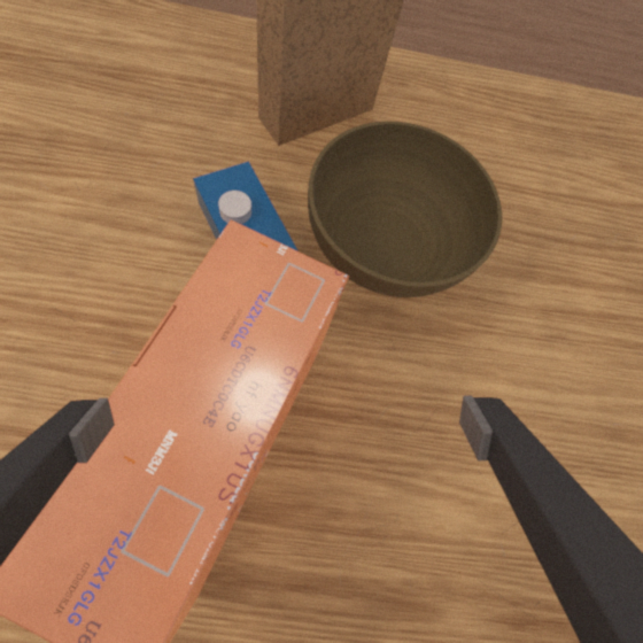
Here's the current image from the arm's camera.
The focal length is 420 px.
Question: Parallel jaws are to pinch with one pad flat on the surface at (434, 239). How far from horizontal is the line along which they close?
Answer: about 53°

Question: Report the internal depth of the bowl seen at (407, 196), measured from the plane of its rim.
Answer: about 59 mm

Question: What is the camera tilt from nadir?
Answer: about 22°

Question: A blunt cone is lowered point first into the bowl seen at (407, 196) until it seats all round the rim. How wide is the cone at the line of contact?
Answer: about 135 mm

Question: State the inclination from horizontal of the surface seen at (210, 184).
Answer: about 0°

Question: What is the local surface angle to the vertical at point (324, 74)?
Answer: about 0°

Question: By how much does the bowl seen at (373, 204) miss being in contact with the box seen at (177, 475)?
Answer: about 40 mm

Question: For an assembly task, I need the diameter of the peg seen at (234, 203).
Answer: about 23 mm

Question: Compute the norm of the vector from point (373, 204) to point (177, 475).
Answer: about 274 mm

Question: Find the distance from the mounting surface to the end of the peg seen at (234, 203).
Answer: about 10 mm

